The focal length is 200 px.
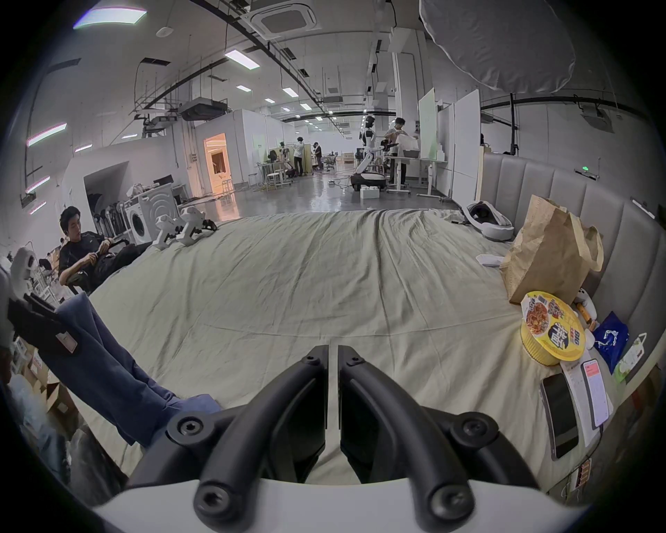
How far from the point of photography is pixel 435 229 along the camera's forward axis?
2.320 ft

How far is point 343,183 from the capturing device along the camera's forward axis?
4668 millimetres

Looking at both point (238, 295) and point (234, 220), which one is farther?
point (234, 220)

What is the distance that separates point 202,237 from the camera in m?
0.851

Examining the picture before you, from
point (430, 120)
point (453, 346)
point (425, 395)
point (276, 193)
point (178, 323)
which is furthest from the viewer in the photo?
point (276, 193)

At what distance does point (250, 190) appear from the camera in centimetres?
545.9

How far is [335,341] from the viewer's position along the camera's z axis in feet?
1.053

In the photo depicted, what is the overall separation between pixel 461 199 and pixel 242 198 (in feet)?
16.245

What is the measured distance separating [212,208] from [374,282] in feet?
17.091

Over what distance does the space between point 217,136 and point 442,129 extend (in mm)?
6946

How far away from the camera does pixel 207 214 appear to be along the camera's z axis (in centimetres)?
386.1

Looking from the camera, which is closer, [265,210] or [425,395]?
[425,395]

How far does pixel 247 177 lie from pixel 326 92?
4.189 m

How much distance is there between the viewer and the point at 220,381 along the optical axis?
0.252 m

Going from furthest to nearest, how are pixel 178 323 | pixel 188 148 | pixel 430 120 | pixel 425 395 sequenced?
pixel 188 148, pixel 430 120, pixel 178 323, pixel 425 395

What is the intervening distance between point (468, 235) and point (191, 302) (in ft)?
3.056

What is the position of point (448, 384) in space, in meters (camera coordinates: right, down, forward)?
(0.172, 0.175, 0.228)

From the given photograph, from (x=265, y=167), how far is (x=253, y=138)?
1.396 meters

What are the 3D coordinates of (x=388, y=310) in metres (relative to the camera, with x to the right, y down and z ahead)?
(0.109, 0.086, 0.376)

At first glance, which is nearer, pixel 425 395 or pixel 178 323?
pixel 425 395

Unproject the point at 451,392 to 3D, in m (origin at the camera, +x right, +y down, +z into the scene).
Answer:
(0.173, 0.183, 0.215)

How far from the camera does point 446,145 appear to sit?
2.725 metres

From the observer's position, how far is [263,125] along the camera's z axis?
573.3 centimetres
